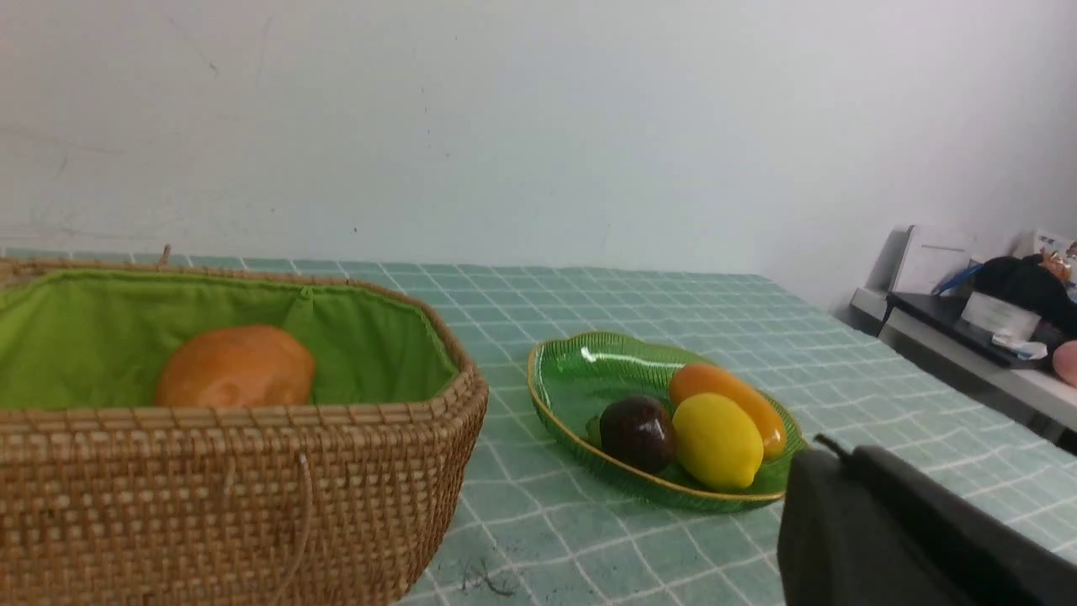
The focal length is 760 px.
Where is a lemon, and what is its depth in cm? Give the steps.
Pixel: (719, 443)
Endpoints: (677, 441), (761, 441)
Span in the image = 761 − 677 = 84 px
True span ≈ 6.2 cm
Distance = focal length × true span ÷ span in the image = 760 × 6.2 ÷ 84 = 56.1 cm
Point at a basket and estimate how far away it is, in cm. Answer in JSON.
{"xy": [177, 506], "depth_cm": 31.8}
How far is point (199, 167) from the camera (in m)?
0.71
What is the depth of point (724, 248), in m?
1.13
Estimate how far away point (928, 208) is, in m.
1.35
